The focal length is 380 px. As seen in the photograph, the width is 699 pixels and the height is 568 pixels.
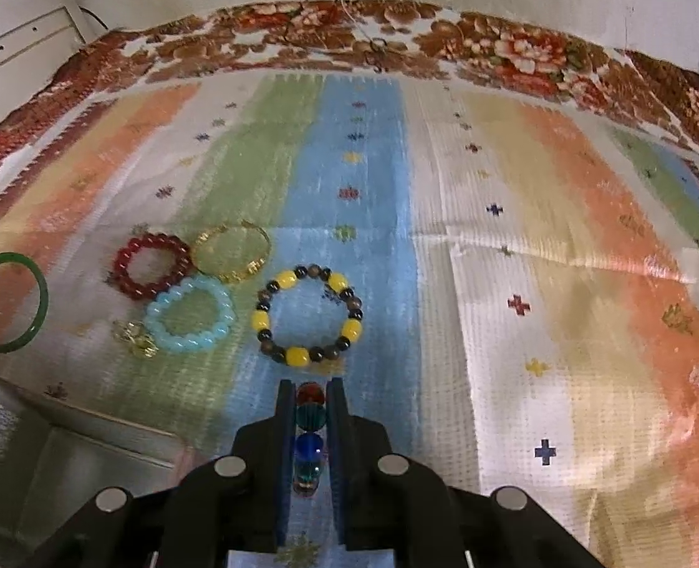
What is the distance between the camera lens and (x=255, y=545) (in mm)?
57

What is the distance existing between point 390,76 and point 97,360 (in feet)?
2.036

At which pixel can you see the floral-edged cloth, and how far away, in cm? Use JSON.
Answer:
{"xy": [376, 28], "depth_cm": 76.6}

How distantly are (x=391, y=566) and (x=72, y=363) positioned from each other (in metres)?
0.251

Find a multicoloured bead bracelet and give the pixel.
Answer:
(310, 428)

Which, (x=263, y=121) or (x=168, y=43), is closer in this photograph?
(x=263, y=121)

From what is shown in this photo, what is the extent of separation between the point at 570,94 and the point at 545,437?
0.752 m

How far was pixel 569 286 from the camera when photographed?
288 millimetres

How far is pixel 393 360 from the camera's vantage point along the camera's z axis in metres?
0.238

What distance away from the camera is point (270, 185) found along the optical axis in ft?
1.193

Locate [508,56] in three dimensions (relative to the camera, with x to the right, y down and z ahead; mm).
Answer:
(366, -508, 694)

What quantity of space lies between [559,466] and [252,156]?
40.6cm

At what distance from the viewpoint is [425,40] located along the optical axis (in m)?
0.734

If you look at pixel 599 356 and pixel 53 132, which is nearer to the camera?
pixel 599 356

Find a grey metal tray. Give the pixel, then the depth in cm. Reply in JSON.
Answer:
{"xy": [2, 446], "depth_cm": 13.9}

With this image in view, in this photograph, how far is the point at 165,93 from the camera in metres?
0.571

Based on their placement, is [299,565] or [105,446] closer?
[299,565]

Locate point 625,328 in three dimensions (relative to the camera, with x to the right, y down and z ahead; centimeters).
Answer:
(23.3, 3.3, 25.8)

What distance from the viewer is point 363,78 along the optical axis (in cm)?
58.7

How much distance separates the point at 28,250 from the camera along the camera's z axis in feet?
0.986
